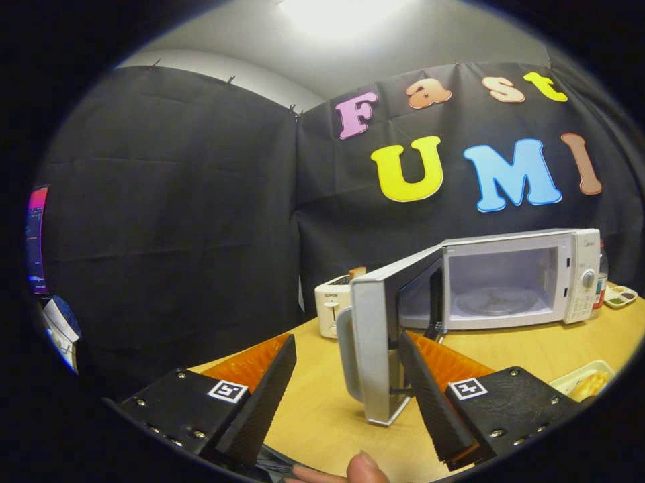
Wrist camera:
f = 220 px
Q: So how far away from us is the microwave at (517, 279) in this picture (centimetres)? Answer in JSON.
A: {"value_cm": 45.6}
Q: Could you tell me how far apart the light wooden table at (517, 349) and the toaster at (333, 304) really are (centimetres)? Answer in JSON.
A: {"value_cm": 42.5}
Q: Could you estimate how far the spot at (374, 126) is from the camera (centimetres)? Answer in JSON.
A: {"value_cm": 88.9}
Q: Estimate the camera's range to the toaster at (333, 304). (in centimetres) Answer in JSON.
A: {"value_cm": 48.6}
